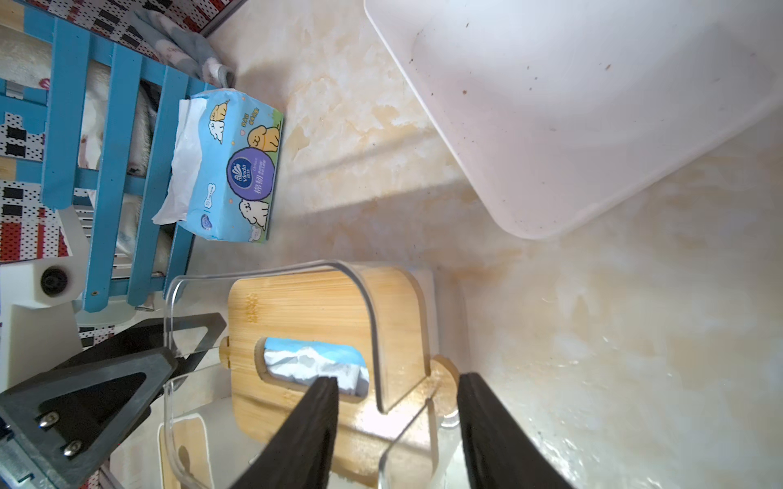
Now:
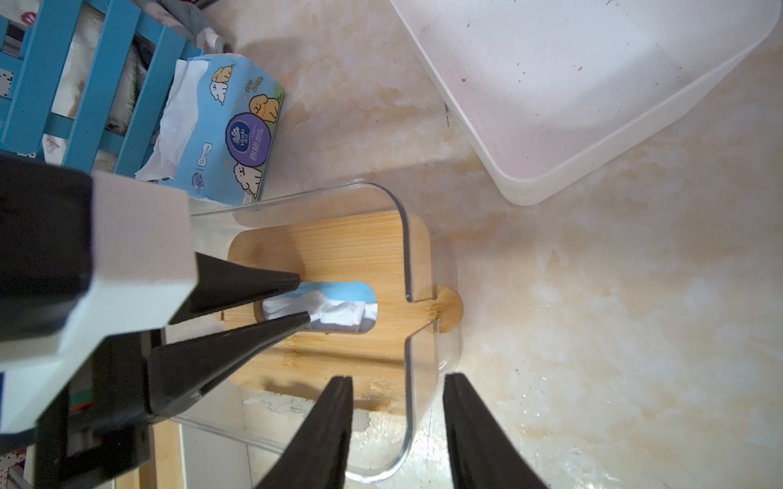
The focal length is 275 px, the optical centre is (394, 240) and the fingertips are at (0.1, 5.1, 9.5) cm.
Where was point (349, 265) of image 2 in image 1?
[338, 326]
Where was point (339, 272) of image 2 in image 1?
[329, 332]
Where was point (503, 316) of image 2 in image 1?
[522, 369]
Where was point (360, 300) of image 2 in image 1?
[353, 363]
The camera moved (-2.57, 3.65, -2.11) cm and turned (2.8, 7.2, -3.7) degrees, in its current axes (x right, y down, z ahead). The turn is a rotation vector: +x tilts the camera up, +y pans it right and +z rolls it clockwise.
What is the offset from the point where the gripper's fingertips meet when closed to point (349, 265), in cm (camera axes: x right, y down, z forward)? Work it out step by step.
Same point in image 1: (338, 326)
Lens distortion: small
With the camera's turn undone = (338, 326) rotated by (-2.8, -7.2, 3.7) degrees = (293, 339)
Parallax in y = 339 - 265 = 74 px
Pixels from centre = 339 - 240 = 99 px
Depth = (focal length * move down - pixels from centre * move ahead) / parallax = (275 * 3.65 - 99 * (-2.11)) / 74 = (1003.75 - (-208.89)) / 74 = 1212.64 / 74 = 16.4 cm
Right of the camera = (x - centre x) * depth / focal length = (349 - 394) * 16.4 / 275 = -2.7 cm
Down from the camera = (y - centre y) * depth / focal length = (265 - 240) * 16.4 / 275 = 1.5 cm
Offset = (right, down, depth) - fingertips = (-2.7, 1.5, 16.4) - (0.1, 5.1, 9.5) = (-2.8, -3.6, 6.9) cm
Between the fingers? no
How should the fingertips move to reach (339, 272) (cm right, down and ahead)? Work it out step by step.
Same point in image 1: (329, 332)
Lens distortion: small
With the camera's turn undone = (329, 332) rotated by (-2.8, -7.2, 3.7) degrees = (283, 345)
Parallax in y = 345 - 272 = 73 px
Pixels from centre = 345 - 240 = 105 px
Depth = (focal length * move down - pixels from centre * move ahead) / parallax = (275 * 3.65 - 105 * (-2.11)) / 73 = (1003.75 - (-221.55)) / 73 = 1225.3 / 73 = 16.8 cm
Right of the camera ~ -3.4 cm
Down from the camera ~ 1.8 cm
Offset = (right, down, depth) - fingertips = (-3.4, 1.8, 16.8) - (0.1, 5.1, 9.5) = (-3.5, -3.3, 7.3) cm
Between the fingers? no
